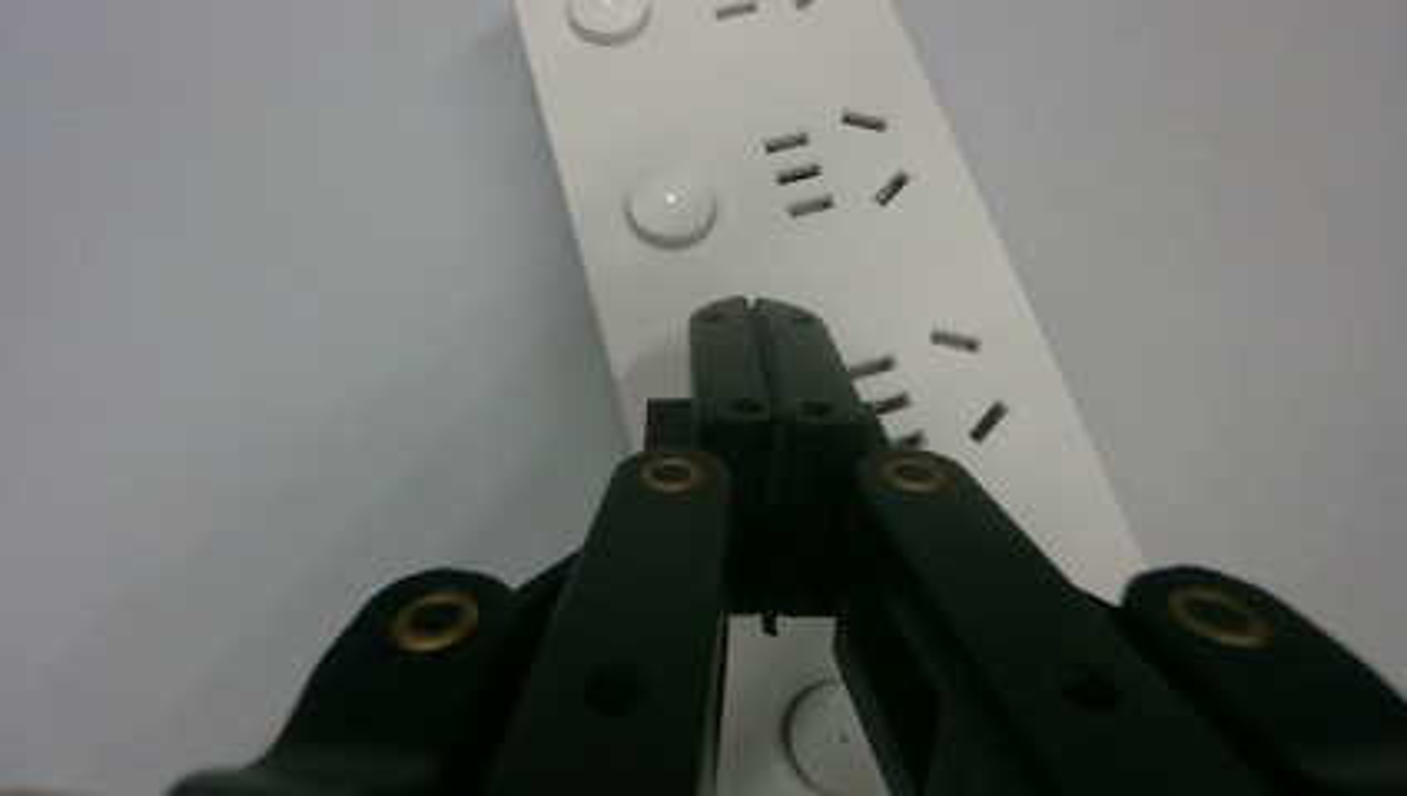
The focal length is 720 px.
Operator: is the round button at [671, 200] thinner than 3 cm across
Robot: yep
